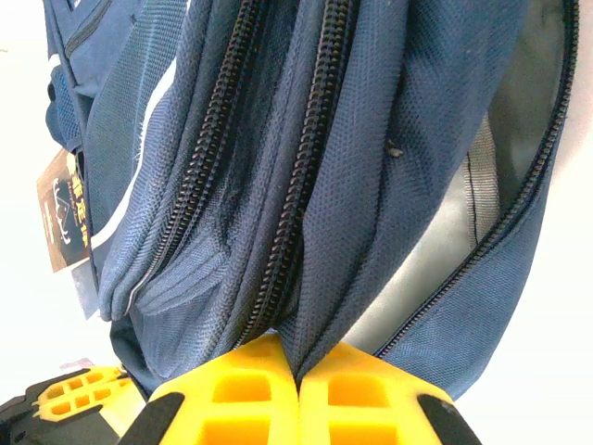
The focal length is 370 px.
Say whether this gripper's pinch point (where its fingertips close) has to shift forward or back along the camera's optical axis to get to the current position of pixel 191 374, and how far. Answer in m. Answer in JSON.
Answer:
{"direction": "back", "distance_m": 0.024}

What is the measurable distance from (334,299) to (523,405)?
12.7cm

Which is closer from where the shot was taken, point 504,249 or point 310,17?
point 310,17

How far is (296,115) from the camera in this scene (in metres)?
0.068

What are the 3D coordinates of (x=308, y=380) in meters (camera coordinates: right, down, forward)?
(0.002, 0.029, 0.068)

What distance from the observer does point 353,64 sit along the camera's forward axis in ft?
0.212

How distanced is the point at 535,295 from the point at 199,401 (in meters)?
0.131

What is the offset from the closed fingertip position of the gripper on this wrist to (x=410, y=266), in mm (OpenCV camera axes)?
(49, -14, 67)

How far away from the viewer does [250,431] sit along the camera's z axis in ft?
0.194

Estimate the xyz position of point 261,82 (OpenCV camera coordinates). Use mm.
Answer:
(-7, -29, 76)

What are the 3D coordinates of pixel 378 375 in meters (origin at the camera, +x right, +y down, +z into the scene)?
(0.016, 0.030, 0.070)

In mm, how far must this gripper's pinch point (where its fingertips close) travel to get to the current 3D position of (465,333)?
81

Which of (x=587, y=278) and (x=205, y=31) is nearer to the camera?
(x=205, y=31)

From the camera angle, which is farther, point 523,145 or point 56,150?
point 56,150

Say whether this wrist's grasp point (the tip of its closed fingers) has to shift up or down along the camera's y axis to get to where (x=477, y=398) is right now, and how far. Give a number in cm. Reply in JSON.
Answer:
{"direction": "down", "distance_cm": 4.4}

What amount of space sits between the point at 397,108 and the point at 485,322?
0.106m

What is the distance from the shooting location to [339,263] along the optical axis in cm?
6.9

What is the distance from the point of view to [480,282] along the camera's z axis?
136mm

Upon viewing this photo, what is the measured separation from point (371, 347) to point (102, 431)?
0.622 ft

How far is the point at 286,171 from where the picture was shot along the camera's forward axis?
7.0 centimetres

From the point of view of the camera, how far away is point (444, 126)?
0.068 meters

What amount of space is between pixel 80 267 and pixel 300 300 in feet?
1.820

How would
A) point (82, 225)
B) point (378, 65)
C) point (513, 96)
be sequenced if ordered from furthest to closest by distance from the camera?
point (82, 225) → point (513, 96) → point (378, 65)

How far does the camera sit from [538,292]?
135mm

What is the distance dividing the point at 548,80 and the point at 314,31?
0.095 metres

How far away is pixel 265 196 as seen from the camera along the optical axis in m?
0.072

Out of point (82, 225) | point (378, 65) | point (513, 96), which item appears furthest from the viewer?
point (82, 225)
